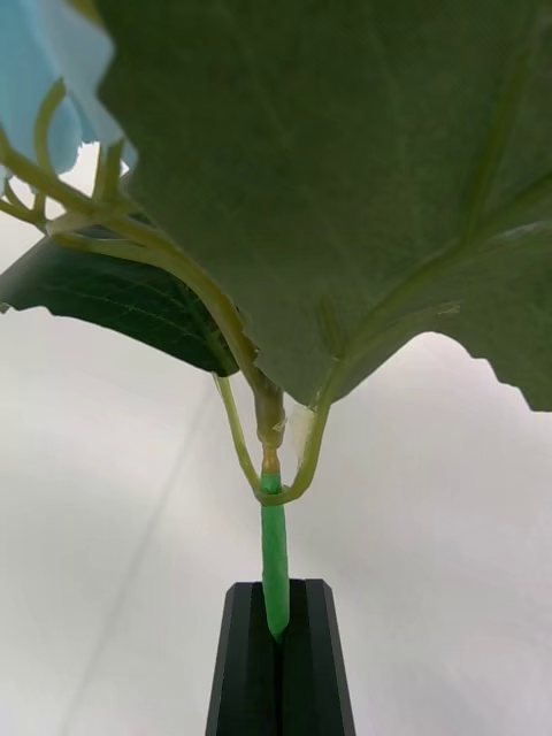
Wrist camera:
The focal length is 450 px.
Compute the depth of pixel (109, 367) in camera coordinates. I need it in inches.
10
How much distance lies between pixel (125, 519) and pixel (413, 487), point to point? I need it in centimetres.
16
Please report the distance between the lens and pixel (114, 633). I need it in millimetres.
255
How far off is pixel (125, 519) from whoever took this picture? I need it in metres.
0.25
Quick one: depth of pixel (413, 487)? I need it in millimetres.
223
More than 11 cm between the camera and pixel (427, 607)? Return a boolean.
True
